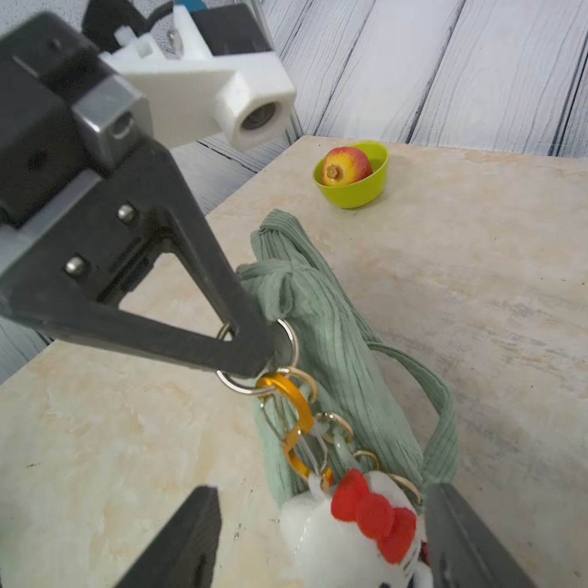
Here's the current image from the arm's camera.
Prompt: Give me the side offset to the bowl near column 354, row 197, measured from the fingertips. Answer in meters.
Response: Roughly 0.038m right.

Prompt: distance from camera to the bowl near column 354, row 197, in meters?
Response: 0.477m from the camera.

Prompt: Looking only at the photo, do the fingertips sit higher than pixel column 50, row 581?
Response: Yes.

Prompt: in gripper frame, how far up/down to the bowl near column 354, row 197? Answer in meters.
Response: The gripper should go 0.037m down.

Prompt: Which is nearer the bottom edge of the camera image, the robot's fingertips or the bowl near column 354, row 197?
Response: The robot's fingertips are nearer the bottom of the camera image than the bowl near column 354, row 197.

